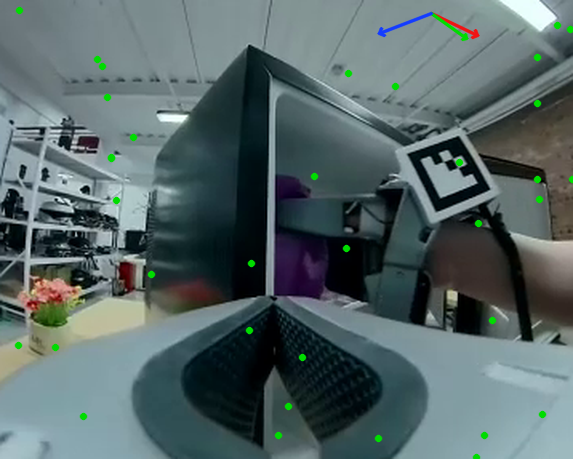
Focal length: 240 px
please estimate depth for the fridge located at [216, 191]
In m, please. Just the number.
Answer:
0.161
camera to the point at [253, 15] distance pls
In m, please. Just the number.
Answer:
1.493
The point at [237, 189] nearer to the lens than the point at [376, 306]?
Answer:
yes
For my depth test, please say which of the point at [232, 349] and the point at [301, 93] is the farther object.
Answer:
point at [301, 93]
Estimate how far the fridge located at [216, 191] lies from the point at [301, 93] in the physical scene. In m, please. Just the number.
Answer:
0.104
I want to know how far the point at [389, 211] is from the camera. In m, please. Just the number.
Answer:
0.185
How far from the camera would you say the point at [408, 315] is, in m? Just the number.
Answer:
0.179
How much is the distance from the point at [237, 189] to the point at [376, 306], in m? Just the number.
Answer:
0.138
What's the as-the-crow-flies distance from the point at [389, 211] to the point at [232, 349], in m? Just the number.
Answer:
0.151
